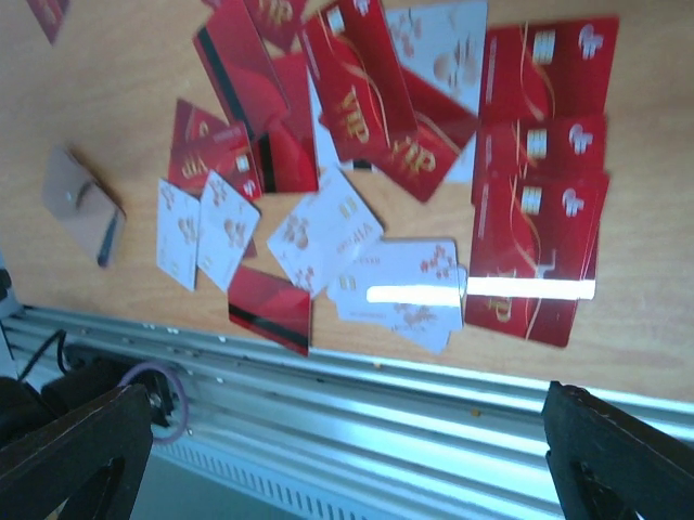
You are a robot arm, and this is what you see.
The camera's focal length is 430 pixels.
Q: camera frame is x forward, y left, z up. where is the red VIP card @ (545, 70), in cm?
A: (18.9, -9.1, 8.3)
